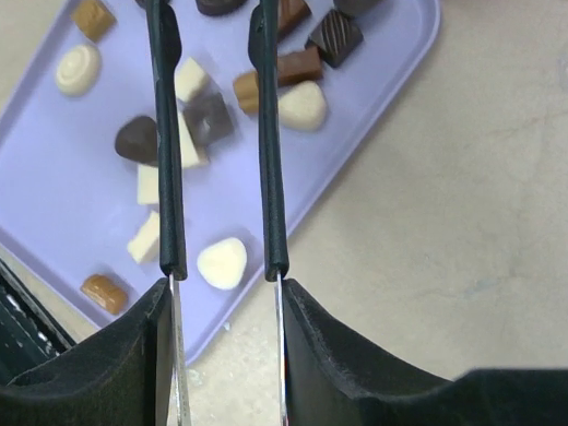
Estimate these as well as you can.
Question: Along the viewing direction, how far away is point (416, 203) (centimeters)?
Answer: 30.9 centimeters

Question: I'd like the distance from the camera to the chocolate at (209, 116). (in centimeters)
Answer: 30.1 centimeters

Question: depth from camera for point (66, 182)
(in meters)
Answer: 0.333 meters

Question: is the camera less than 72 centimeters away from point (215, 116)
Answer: yes

